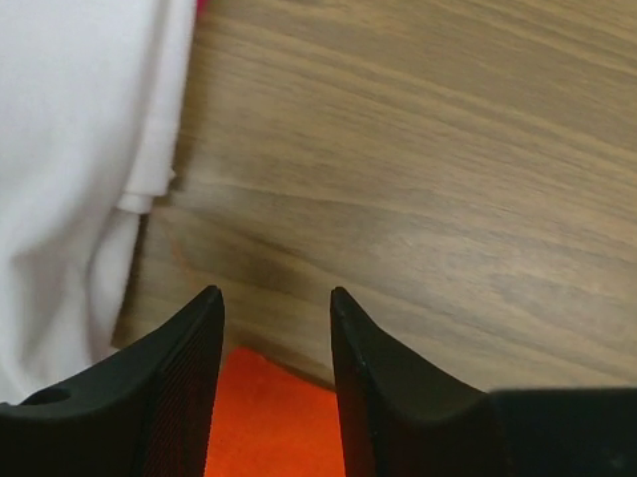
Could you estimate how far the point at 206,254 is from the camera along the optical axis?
6.72 inches

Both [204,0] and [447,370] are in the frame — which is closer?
[204,0]

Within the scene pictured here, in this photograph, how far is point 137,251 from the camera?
0.551 feet

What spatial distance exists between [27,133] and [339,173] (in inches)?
3.63

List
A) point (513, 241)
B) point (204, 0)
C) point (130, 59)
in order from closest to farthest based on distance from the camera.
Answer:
point (130, 59) → point (204, 0) → point (513, 241)

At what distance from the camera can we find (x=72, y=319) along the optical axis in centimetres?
14.2

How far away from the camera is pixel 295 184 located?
17.1cm

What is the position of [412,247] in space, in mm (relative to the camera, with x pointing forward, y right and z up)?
(178, 32, -3)

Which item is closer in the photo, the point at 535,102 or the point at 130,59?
the point at 130,59

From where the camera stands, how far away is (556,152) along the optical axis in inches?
7.05

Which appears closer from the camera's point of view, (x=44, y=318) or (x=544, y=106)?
(x=44, y=318)

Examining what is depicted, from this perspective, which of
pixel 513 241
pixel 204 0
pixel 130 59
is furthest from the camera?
pixel 513 241

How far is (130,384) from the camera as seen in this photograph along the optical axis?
0.257 ft

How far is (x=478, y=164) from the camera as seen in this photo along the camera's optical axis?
0.18m

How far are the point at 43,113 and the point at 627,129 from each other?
0.18 metres

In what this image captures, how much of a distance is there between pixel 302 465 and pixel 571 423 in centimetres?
16.7

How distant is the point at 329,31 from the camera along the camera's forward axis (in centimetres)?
16.6

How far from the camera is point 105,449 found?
0.06 meters

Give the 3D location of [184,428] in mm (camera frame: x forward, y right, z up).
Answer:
(97, -25, -36)

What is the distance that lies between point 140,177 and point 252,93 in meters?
0.05

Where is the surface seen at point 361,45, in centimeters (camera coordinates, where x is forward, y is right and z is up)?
(16.7, 1.4, 6.2)

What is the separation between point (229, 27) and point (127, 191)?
63 millimetres

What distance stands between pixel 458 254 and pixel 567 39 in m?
0.08
